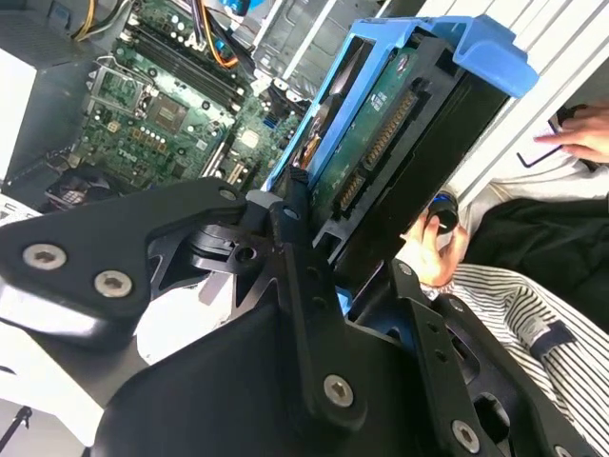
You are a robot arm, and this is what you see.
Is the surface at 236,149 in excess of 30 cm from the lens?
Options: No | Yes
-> Yes
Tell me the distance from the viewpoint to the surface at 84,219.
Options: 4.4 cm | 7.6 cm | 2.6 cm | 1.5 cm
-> 7.6 cm
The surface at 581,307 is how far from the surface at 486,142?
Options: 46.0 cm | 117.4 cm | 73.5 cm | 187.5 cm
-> 46.0 cm
